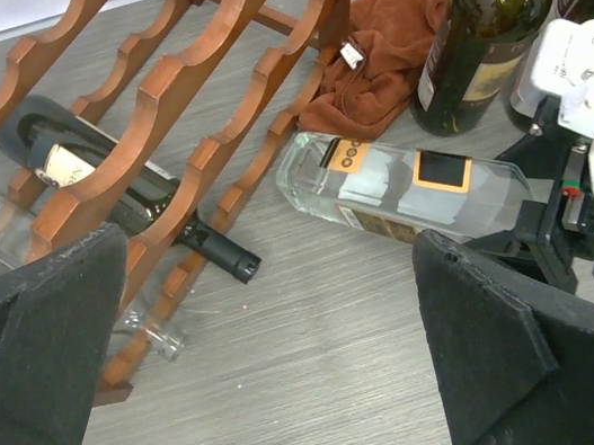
Query: How far must I translate sideways so my jaws align with the wine rack at pixel (171, 96) in millimetres? Leave out the unit. Positive means left.
Result: 60
Query: Fingertips: closer than 980 millimeters to the brown cloth at pixel (386, 29)? Reply YES or NO.
Result: YES
Query: Q: lateral offset of the dark bottle at pixel (69, 167) from the end effector's fingertips. I need it in millimetres. Leave out the unit. Use signs: + is left.
Result: 196
